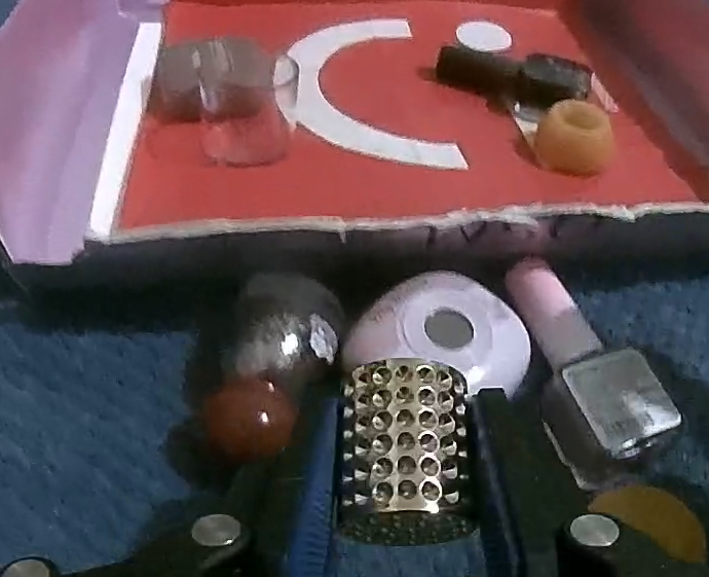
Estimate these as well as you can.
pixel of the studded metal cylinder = (407, 451)
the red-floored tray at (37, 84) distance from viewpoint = 20.8 centimeters
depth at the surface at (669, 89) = 31.4 centimeters
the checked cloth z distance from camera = Not visible
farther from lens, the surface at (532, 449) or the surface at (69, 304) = The surface at (69, 304)
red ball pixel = (250, 420)
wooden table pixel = Not visible
